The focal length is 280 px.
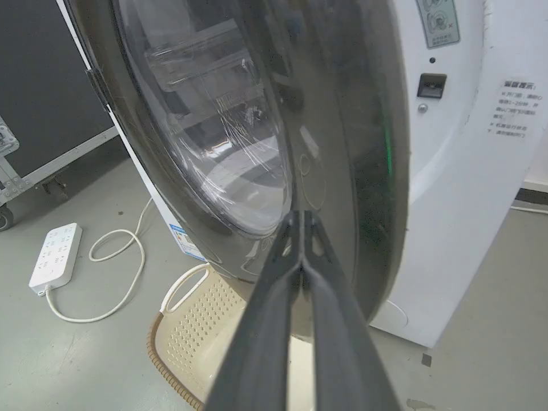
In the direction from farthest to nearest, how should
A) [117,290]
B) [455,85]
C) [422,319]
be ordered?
[117,290]
[422,319]
[455,85]

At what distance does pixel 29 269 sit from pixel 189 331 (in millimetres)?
641

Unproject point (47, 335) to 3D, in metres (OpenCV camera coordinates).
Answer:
(-0.527, 0.302, 0.667)

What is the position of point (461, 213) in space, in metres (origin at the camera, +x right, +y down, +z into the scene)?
(0.203, 0.008, 0.289)

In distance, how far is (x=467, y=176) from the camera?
262 mm

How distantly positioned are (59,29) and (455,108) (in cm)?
117.3

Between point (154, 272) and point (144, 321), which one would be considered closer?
point (144, 321)

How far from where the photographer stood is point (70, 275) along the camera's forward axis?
0.795 meters

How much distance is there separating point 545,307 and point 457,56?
606 mm

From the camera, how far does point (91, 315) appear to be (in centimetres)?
68.9

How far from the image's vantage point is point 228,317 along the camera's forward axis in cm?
61.2

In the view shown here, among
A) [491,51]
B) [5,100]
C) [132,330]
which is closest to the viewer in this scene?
[491,51]

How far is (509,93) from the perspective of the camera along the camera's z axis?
205 millimetres

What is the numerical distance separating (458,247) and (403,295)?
0.140 meters

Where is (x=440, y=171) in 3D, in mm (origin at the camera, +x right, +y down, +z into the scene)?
(170, -35, 273)

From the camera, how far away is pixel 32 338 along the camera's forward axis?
0.668m

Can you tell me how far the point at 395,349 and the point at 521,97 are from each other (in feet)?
1.584

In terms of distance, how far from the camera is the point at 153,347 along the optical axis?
437 mm

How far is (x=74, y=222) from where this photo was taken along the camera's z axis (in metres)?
0.997

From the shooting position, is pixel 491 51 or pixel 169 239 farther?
pixel 169 239

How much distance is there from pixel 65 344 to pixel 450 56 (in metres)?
0.865

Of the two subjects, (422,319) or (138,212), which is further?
(138,212)

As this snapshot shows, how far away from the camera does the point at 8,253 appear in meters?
0.921
